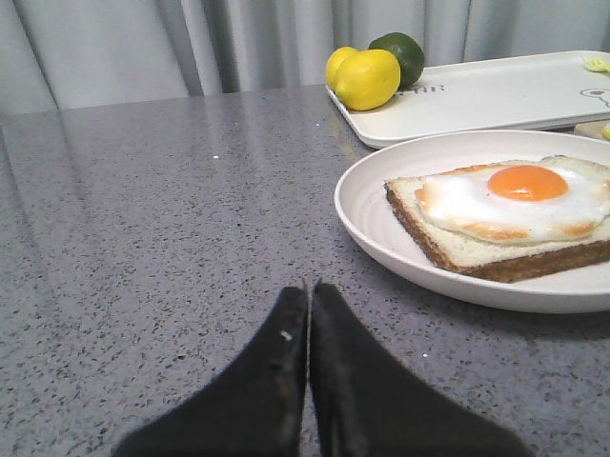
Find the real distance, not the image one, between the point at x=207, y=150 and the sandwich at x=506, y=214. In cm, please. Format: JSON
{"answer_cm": 30.6}
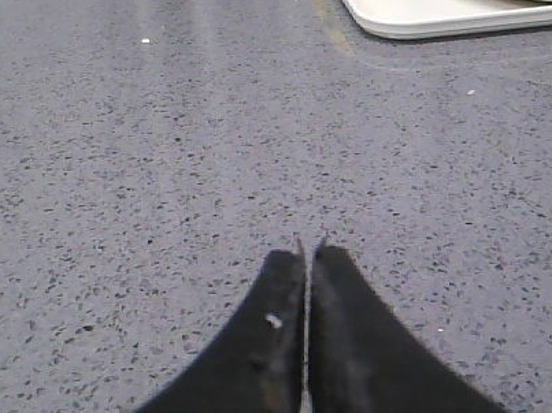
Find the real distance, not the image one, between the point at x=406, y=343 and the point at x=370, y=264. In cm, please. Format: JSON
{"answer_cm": 14.2}
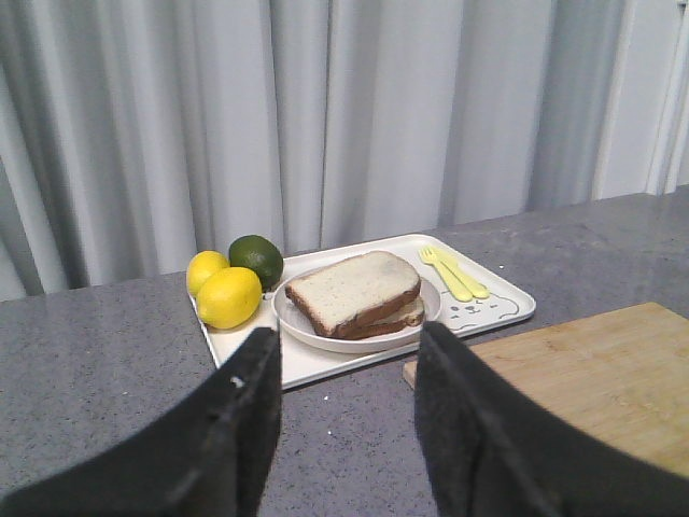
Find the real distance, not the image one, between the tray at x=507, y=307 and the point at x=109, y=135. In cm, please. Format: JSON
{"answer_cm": 55.8}
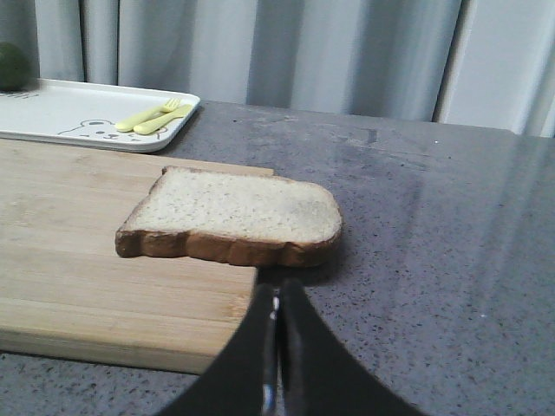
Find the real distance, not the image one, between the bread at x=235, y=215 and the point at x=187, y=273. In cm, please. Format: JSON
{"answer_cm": 5.3}
